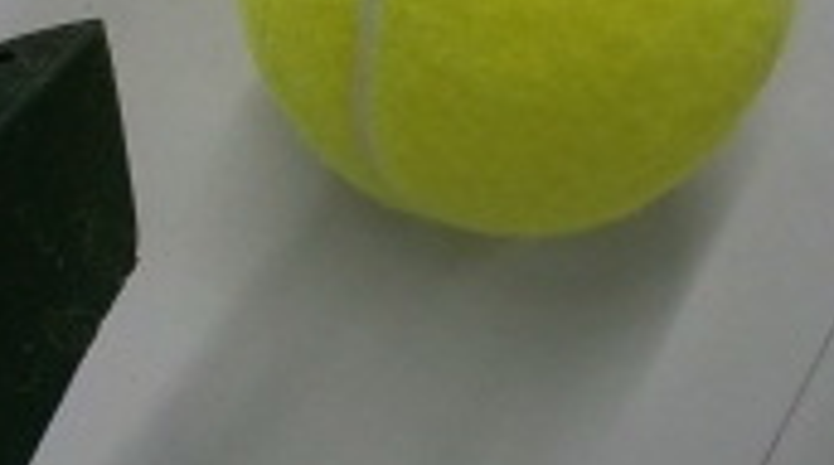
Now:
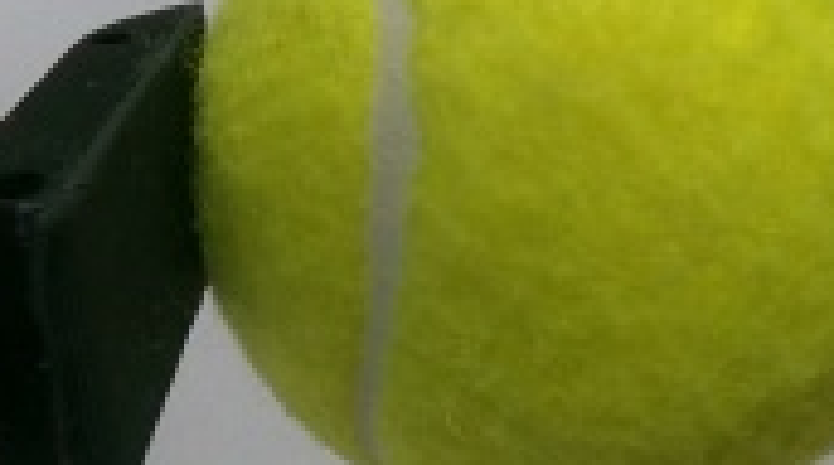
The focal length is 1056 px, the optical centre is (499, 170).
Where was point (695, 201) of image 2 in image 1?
moved
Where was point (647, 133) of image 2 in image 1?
moved
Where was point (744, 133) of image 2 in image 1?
moved
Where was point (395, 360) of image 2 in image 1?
moved
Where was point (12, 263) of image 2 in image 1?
on the gripper
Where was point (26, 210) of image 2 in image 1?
on the gripper
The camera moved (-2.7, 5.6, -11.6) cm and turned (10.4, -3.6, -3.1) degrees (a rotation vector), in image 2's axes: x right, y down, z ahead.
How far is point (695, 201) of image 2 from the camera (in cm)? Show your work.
Same point in image 1: it moved, so can't triangulate
Estimated depth ≈ 7.8 cm
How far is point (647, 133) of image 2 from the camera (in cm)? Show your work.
Same point in image 1: it moved, so can't triangulate
Estimated depth ≈ 7.8 cm
